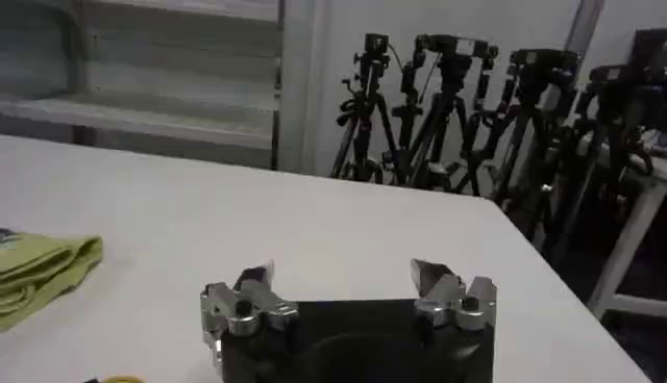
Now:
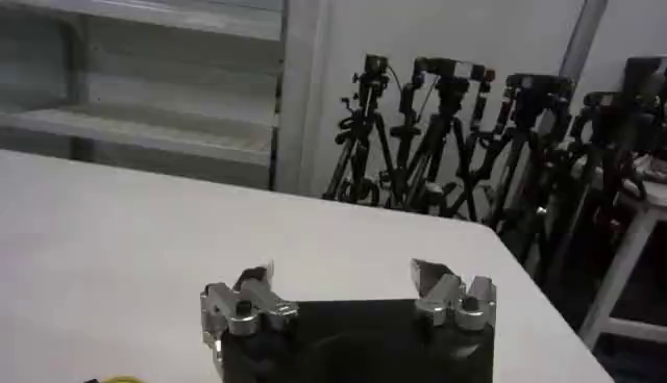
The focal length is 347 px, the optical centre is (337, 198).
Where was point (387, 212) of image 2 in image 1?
[392, 190]
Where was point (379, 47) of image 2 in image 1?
[380, 26]
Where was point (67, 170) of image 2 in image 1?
[70, 155]
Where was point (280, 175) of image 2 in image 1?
[283, 159]
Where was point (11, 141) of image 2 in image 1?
[15, 131]
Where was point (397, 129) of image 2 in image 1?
[399, 109]
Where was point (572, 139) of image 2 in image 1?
[578, 116]
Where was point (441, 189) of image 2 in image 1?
[444, 170]
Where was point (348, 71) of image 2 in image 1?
[349, 51]
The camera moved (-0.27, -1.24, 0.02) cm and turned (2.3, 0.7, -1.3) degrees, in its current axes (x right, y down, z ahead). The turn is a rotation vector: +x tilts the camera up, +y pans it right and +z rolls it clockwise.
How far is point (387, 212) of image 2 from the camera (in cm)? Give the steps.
In image 1: (392, 190)
Lens distortion: small
With the camera's turn undone = (392, 190) rotated by (-2.3, -0.7, 1.3) degrees = (388, 205)
Disparity in y = 205 - 212 = -7 px, too small to triangulate
Depth by eye ≈ 61.0 cm
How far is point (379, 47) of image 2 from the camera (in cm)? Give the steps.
In image 1: (380, 26)
Lens distortion: small
With the camera's turn undone = (380, 26) rotated by (-2.3, -0.7, 1.3) degrees = (379, 44)
Disparity in y = 44 - 47 = -3 px, too small to triangulate
Depth by eye ≈ 144.9 cm
